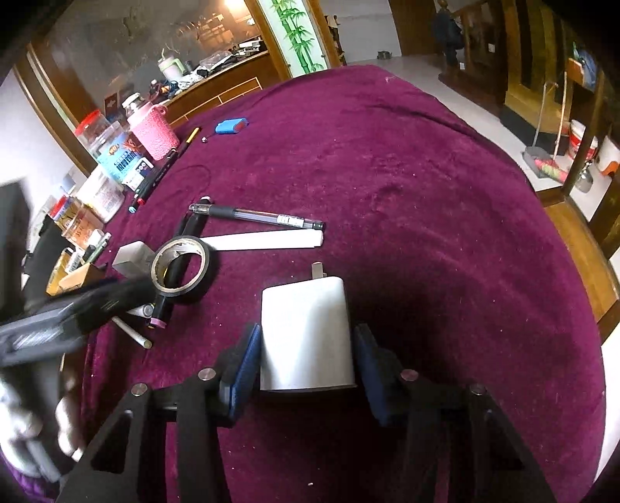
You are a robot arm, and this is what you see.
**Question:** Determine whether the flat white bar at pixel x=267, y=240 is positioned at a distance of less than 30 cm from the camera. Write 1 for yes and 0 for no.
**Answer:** 1

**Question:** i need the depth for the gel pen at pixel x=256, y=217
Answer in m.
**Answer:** 0.196 m.

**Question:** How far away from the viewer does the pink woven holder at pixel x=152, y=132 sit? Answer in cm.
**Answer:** 38.7 cm.

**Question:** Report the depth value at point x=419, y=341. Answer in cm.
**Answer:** 11.6 cm.

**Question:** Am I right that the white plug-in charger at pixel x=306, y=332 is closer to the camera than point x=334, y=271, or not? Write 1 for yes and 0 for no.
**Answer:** 1

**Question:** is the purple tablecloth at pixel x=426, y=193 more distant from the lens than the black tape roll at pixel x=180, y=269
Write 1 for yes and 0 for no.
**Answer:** 0

